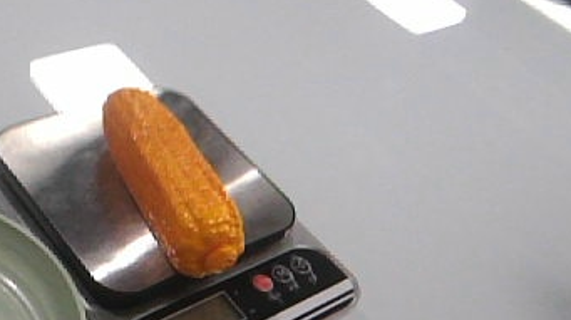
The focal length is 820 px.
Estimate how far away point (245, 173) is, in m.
0.50
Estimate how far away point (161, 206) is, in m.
0.42
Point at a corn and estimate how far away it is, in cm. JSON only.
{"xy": [176, 188], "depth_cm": 41.7}
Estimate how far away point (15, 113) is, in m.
0.55
